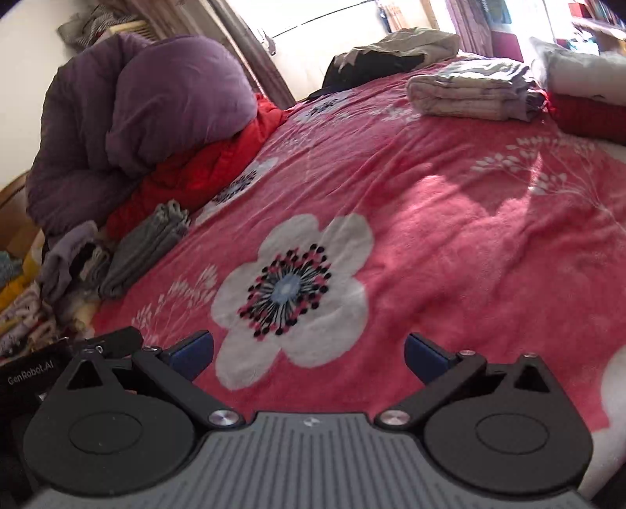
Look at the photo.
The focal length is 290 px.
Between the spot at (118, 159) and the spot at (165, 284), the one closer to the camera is the spot at (165, 284).
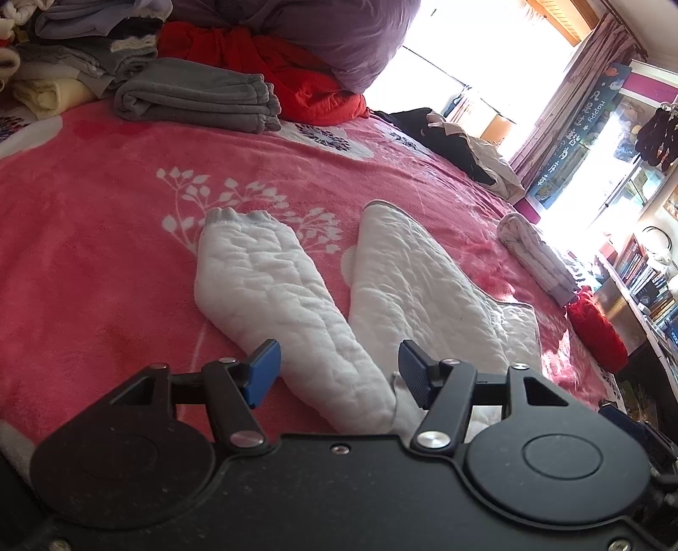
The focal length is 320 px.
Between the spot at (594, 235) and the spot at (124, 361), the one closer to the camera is the spot at (124, 361).
